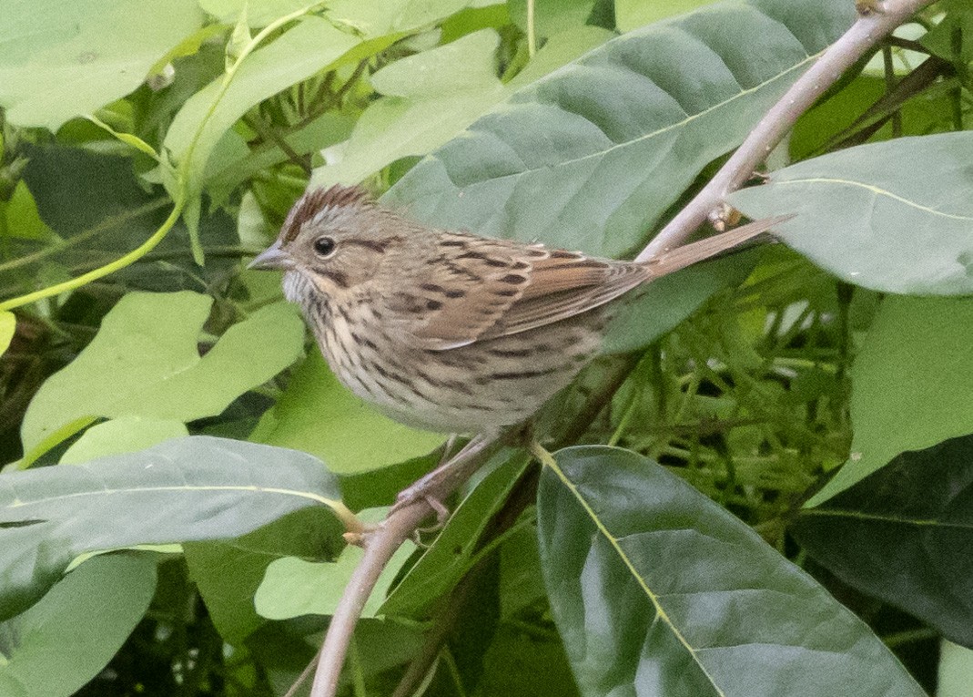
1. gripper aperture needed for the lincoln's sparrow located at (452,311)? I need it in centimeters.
5.0cm
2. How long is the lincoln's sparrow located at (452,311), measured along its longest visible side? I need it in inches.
5.3in
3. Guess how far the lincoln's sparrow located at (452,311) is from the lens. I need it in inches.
16.4in
